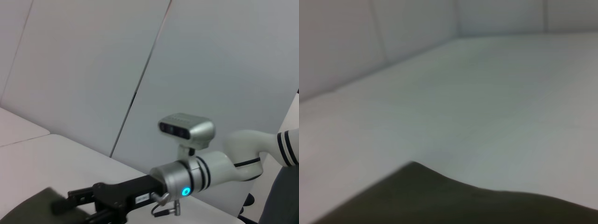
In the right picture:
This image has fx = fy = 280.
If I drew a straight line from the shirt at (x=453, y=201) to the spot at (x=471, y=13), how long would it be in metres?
0.968 m
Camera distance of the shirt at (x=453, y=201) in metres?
0.296 m
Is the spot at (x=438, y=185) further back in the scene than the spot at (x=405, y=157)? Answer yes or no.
No
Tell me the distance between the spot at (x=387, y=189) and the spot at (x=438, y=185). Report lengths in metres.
0.063 m
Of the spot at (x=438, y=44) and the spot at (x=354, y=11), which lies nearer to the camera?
The spot at (x=354, y=11)
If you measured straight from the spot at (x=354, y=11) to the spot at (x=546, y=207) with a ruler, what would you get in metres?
0.821 m
